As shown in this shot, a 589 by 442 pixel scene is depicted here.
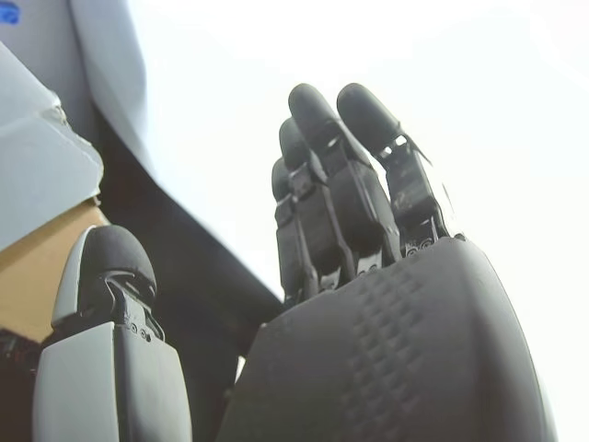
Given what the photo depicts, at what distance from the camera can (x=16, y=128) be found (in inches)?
5.56

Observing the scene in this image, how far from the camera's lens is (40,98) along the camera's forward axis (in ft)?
0.49

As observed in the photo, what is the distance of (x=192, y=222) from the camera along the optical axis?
56.2cm

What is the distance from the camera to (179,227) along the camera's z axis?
1.823ft

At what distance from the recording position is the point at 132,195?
0.55 meters

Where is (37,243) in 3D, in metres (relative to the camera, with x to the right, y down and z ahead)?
(-0.261, 0.008, 0.280)

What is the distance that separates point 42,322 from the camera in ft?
1.06

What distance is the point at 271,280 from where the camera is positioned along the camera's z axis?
58.5 cm

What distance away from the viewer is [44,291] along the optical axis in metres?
0.31

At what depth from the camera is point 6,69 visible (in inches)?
5.70
